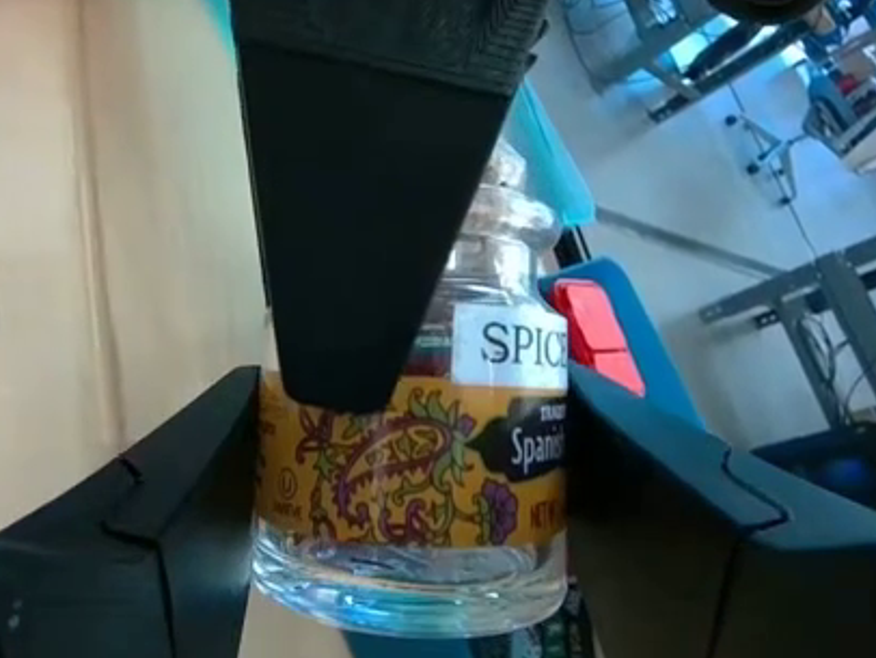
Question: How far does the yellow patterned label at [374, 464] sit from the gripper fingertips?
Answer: The straight-line distance between the gripper tips and the yellow patterned label at [374, 464] is 31 millimeters.

